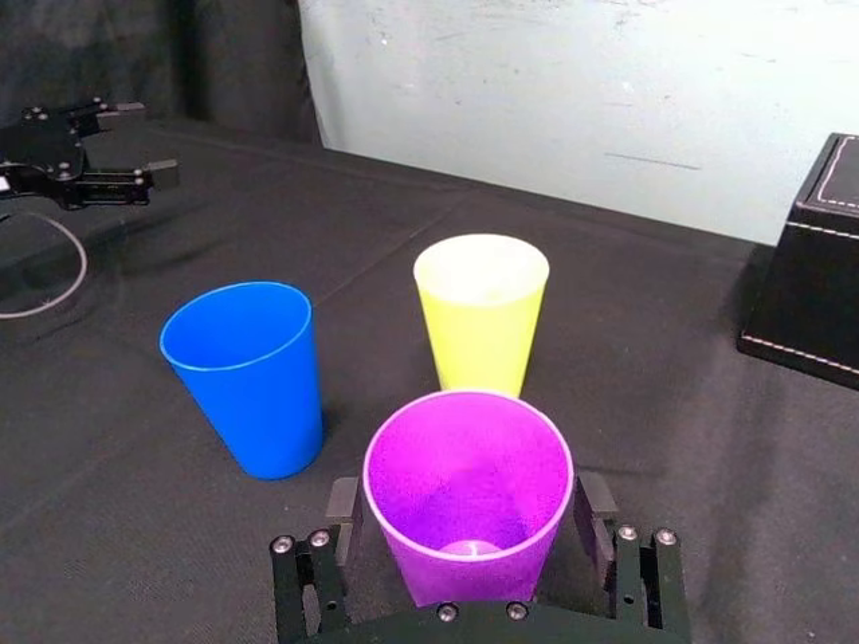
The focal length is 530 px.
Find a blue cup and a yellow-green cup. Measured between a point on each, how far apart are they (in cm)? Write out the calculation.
Blue cup: at (239, 348), depth ~ 26.4 cm
Yellow-green cup: at (481, 282), depth ~ 28.7 cm
Difference in the image plane ~ 12.8 cm
Depth difference = 28.7 - 26.4 = 2.3 cm
Total distance = sqrt(difference in the image plane**2 + depth difference**2) = sqrt(12.8**2 + 2.3**2) = 13.0 cm
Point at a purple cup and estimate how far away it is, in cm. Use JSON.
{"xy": [470, 476], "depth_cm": 20.7}
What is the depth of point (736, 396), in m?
0.29
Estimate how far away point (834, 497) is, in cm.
23.5
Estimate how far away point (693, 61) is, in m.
0.59
